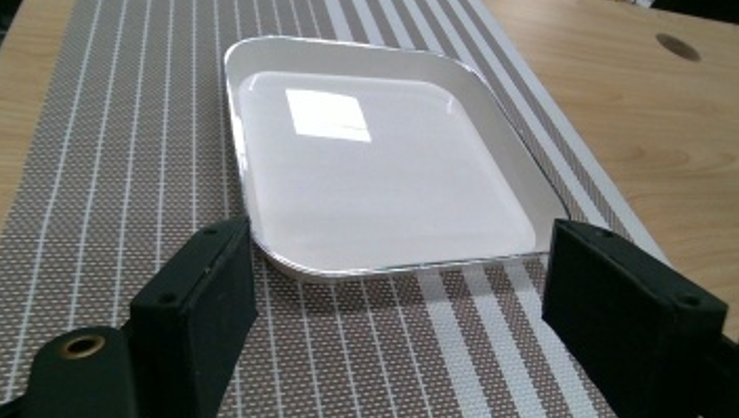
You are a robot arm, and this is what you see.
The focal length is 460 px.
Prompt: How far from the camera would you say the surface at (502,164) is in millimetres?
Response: It's about 255 millimeters away.

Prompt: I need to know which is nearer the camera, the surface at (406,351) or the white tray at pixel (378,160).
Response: The surface at (406,351) is nearer the lens.

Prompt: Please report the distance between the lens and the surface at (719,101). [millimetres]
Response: I'd say 407 millimeters.

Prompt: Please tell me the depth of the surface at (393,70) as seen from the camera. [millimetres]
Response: Estimated at 280 millimeters.

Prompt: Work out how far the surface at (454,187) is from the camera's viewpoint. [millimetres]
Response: It's 235 millimeters away.

